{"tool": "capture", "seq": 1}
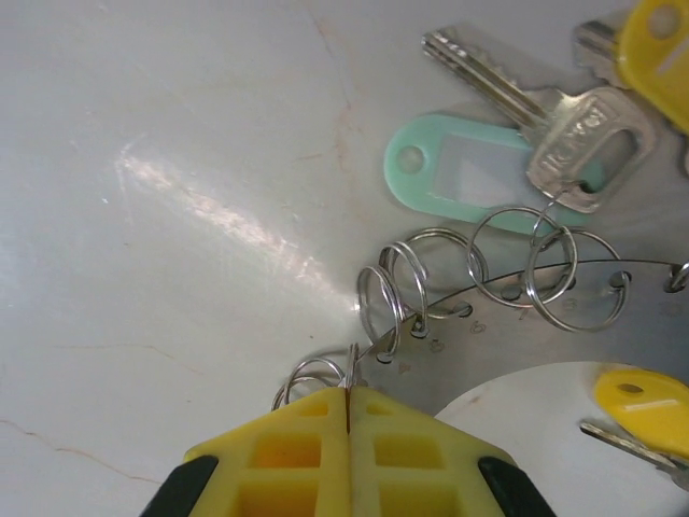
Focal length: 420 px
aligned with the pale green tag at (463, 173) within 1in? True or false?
false
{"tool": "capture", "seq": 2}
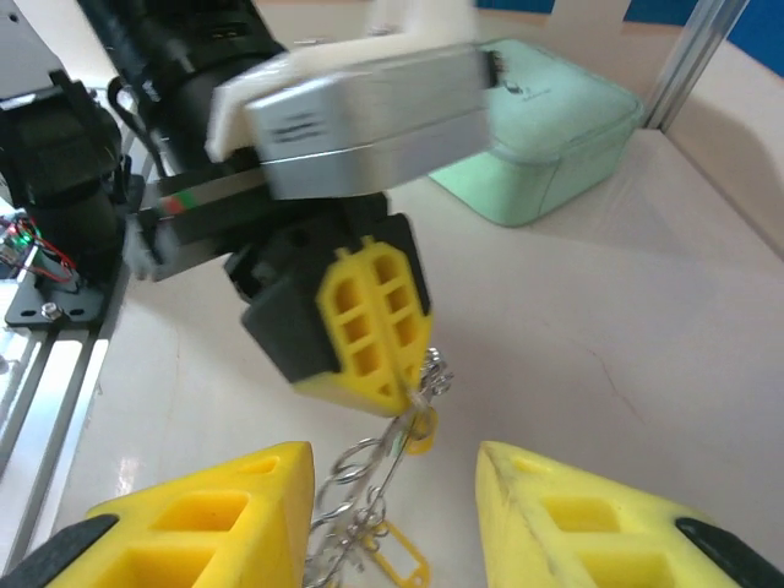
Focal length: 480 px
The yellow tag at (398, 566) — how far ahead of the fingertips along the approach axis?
approximately 4.7in
